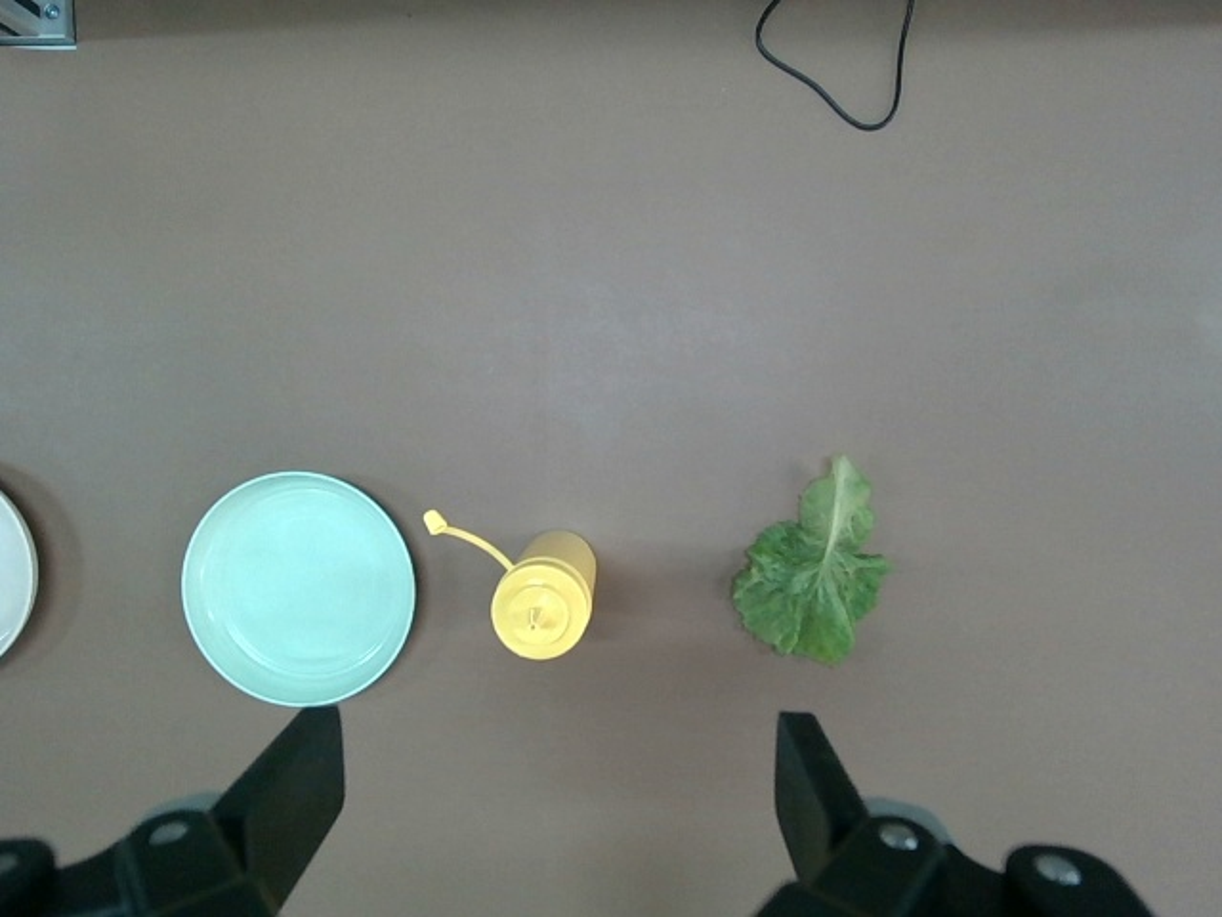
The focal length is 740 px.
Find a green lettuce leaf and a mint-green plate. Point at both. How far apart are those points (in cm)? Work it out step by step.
Green lettuce leaf: at (808, 583), depth: about 60.7 cm
Mint-green plate: at (298, 583), depth: about 63.1 cm
Difference in the image plane: about 43.0 cm
Depth difference = 63.1 - 60.7 = 2.4 cm
Total distance = sqrt(difference in the image plane^2 + depth difference^2) = sqrt(43.0^2 + 2.4^2) = 43.1 cm
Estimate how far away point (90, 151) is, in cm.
62.8
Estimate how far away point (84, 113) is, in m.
0.627
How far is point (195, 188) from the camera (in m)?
0.627
